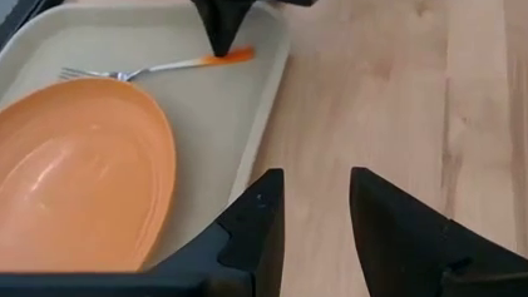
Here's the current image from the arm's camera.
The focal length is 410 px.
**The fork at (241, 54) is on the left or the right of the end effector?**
left

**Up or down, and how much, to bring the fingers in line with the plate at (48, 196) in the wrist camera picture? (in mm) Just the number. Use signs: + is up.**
-138

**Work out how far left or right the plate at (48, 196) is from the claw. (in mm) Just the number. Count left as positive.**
+226

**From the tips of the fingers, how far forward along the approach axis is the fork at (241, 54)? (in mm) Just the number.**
311

